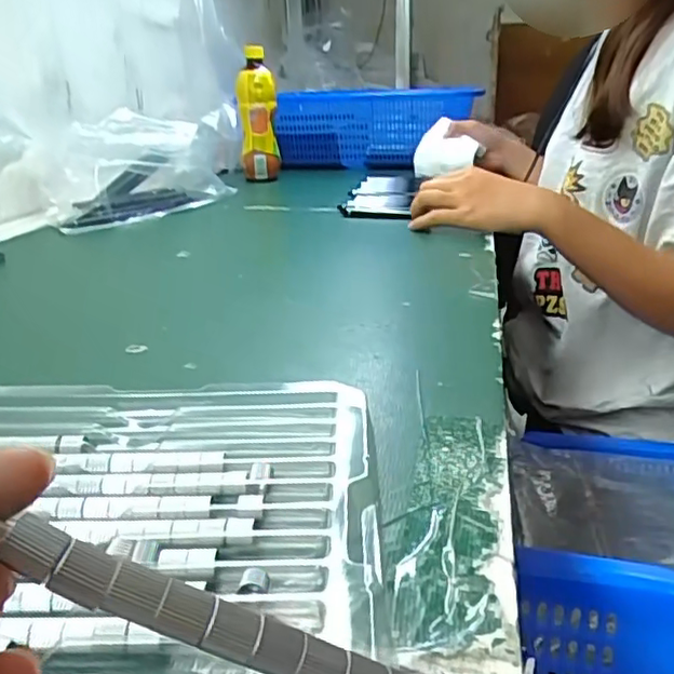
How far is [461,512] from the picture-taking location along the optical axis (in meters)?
0.241

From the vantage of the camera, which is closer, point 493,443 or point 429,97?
point 493,443

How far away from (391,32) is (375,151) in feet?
1.623

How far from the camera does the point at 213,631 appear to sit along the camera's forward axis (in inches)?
4.58

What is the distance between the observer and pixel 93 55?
0.933 meters

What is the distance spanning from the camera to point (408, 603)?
0.202 m

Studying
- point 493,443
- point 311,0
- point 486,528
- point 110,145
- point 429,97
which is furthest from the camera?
point 311,0

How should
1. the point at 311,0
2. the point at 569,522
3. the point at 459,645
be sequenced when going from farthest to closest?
the point at 311,0, the point at 569,522, the point at 459,645

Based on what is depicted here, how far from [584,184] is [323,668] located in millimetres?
738

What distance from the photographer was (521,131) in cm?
185.8

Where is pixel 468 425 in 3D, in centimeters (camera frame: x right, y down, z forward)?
(6.0, 4.0, 30.4)

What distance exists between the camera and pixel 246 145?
1031 mm

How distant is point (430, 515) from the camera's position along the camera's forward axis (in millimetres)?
243

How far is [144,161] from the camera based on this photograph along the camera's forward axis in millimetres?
784

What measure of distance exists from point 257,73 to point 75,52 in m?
0.255

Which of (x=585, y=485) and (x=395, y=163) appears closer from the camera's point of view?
(x=585, y=485)

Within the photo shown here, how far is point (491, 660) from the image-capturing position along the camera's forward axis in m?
0.181

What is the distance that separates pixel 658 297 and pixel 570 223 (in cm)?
11.0

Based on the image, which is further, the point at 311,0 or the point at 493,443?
the point at 311,0

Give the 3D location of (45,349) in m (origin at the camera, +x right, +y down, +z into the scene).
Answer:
(-0.365, 0.016, 0.833)

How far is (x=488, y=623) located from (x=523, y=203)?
0.536 m

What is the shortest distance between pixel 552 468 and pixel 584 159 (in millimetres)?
348

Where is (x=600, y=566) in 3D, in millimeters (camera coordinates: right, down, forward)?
(127, 111, 321)
